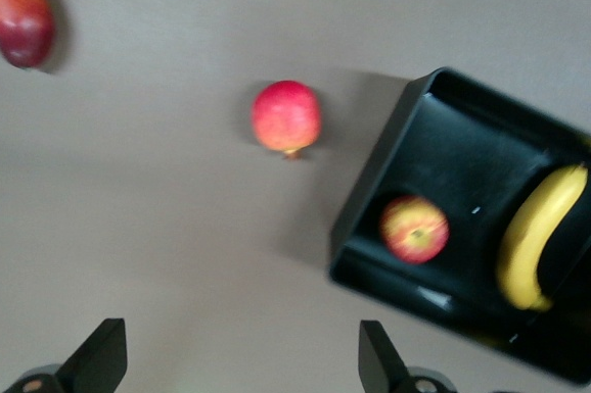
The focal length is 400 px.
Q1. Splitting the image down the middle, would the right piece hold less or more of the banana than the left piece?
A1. more

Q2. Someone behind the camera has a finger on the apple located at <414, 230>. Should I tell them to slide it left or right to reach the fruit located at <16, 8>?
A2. left

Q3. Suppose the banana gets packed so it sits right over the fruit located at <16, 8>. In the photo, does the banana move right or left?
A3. left

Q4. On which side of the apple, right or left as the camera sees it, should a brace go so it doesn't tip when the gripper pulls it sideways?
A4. left

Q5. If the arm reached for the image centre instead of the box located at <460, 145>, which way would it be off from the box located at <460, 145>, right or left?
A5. left

